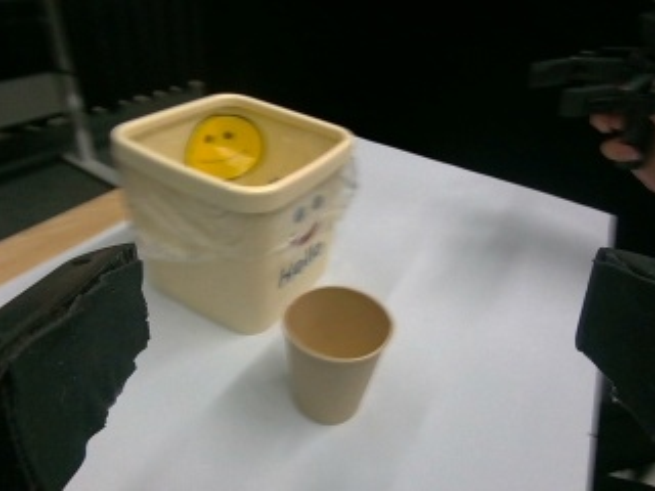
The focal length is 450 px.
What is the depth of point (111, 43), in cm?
230.9
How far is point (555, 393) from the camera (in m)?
0.365
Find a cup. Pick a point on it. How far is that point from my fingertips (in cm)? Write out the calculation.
Where the fingertips would meet: at (357, 275), depth ≈ 11.4 cm
Cup: at (338, 328), depth ≈ 34.5 cm
Forward = object depth − fingertip depth = 34.5 − 11.4 = 23.1 cm
Right of the fingertips ≈ 0.5 cm
Down from the fingertips ≈ 5.6 cm
Distance = √(forward² + right² + down²) = √(23.1² + 0.5² + 5.6²) = 23.8 cm
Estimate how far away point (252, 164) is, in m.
0.471
